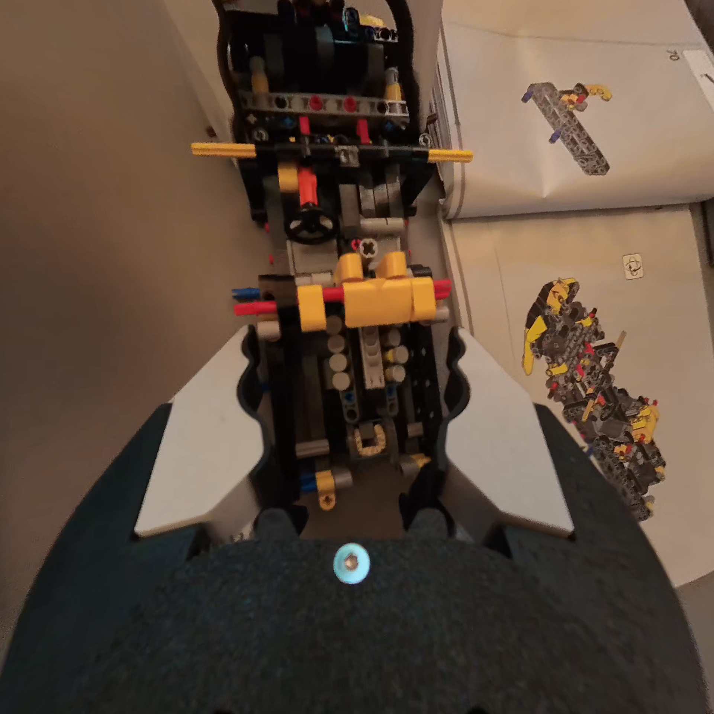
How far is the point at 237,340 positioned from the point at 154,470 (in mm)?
57

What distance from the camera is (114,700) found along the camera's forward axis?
0.037 m

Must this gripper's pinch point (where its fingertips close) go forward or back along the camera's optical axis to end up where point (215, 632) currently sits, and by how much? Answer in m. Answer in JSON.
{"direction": "back", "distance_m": 0.110}

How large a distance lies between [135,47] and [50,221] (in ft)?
0.319

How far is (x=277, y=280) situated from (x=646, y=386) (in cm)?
24.6

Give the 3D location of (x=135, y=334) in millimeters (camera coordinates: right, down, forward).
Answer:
(-108, -11, 145)

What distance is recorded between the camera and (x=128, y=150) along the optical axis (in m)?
0.147

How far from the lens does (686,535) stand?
0.204 meters

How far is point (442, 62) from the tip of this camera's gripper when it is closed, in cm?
16.1

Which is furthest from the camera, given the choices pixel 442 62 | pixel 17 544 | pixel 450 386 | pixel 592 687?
pixel 442 62

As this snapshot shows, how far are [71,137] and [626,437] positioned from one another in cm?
35.5

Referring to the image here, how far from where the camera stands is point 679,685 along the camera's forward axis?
1.61 inches

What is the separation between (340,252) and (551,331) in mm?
142

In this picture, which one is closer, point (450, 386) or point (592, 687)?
point (592, 687)

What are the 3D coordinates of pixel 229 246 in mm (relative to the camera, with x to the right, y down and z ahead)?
(-66, -57, 155)

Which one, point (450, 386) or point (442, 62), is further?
point (442, 62)

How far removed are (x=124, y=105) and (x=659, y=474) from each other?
0.380 m

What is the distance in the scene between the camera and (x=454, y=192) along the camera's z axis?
0.161 m

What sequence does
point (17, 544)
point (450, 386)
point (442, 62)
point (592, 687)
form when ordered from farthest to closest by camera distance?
point (442, 62) → point (17, 544) → point (450, 386) → point (592, 687)

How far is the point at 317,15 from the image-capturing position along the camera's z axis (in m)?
0.139

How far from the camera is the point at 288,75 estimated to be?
5.50 inches

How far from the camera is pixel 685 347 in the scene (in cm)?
20.8

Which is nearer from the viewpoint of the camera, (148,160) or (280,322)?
(280,322)

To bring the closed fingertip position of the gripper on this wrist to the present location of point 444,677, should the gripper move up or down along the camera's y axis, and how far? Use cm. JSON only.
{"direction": "down", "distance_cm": 5.6}

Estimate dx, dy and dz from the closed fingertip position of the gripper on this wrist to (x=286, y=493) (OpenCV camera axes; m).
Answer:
(-0.030, 0.076, -0.019)

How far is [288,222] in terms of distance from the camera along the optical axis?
124 mm

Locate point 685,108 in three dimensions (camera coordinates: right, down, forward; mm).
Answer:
(201, -153, 184)
